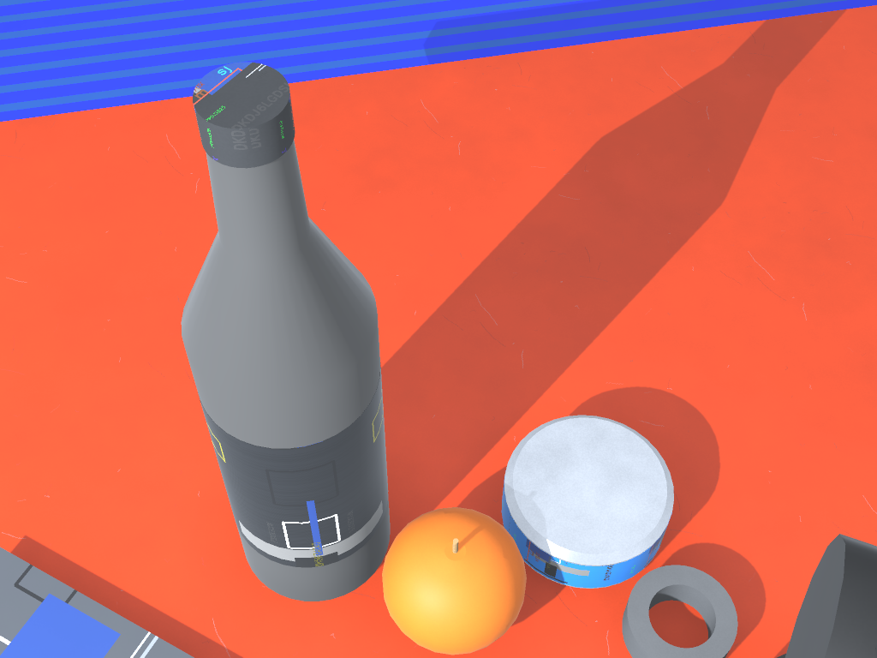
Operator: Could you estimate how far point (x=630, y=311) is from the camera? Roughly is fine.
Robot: About 69 cm.
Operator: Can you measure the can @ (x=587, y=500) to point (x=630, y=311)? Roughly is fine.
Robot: About 15 cm.
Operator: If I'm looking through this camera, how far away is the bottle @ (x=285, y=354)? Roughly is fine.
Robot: About 42 cm.
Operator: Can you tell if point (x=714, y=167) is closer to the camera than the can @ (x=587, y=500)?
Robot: No.
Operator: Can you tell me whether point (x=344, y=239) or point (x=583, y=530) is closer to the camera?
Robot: Point (x=583, y=530).
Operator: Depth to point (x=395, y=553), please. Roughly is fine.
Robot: About 54 cm.
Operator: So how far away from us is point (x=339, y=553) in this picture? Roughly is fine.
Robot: About 55 cm.
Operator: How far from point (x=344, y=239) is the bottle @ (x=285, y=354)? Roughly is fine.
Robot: About 31 cm.
